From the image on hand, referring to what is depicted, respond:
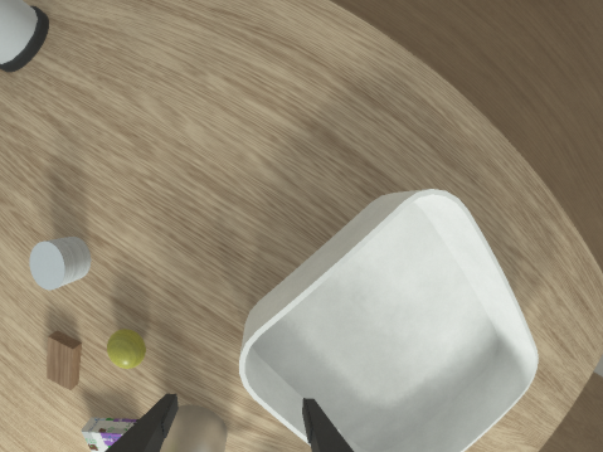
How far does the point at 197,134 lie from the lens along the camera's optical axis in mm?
273

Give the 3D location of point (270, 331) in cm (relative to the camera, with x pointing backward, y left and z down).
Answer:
(-28.8, 2.9, 10.1)

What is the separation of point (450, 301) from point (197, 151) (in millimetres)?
298

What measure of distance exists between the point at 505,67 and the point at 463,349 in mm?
1295

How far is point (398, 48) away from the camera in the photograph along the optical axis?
11.48 inches

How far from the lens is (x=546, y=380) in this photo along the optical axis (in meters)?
0.347

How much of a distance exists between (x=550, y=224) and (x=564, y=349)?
0.682 feet

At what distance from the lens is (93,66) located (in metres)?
0.255

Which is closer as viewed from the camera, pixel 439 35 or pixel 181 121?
pixel 181 121

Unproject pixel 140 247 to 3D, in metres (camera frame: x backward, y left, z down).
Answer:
(-0.272, 0.153, 0.019)

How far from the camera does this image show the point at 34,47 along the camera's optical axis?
0.232 meters

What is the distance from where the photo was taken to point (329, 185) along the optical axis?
29.0 centimetres

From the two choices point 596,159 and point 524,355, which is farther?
point 596,159

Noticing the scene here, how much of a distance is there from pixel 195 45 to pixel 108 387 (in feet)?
1.241

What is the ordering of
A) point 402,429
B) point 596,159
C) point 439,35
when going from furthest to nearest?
point 596,159, point 439,35, point 402,429

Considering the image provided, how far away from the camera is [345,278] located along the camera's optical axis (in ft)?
0.963

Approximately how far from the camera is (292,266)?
0.290 m

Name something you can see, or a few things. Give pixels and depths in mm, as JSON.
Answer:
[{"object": "block", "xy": [63, 359], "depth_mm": 247}, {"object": "box", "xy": [105, 432], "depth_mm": 246}, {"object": "cylinder", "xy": [59, 262], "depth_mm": 217}, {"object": "mug", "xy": [195, 450], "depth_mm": 219}, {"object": "ball", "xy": [126, 349], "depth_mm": 240}, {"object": "bin", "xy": [394, 336], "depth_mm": 303}]
